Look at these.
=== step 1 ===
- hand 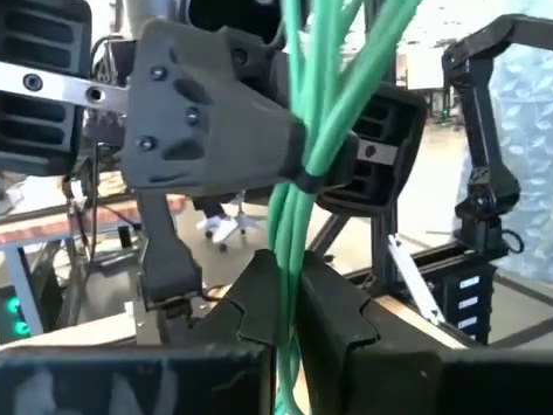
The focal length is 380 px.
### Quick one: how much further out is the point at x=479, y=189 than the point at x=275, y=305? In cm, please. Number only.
67.3

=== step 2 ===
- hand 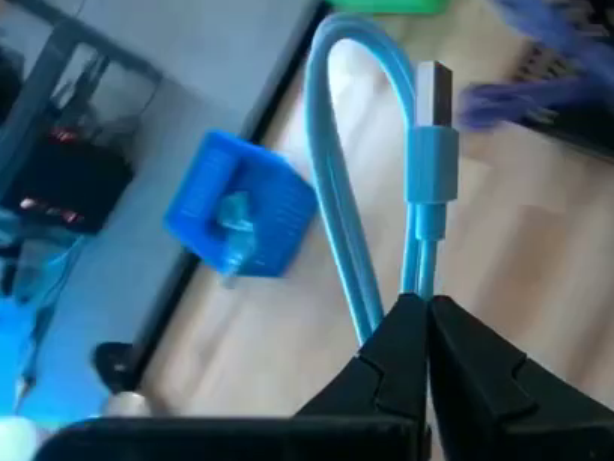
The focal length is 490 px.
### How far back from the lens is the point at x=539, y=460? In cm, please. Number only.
4.4

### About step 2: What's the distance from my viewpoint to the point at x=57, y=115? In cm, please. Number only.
262.2

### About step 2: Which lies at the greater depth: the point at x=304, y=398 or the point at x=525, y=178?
point at x=304, y=398

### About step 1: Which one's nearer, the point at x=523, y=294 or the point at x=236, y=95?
point at x=236, y=95

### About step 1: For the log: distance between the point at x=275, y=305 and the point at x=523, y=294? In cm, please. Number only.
264.1

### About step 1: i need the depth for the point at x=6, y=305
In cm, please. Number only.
163.0

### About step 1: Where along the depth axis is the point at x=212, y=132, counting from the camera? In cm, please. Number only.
10.8

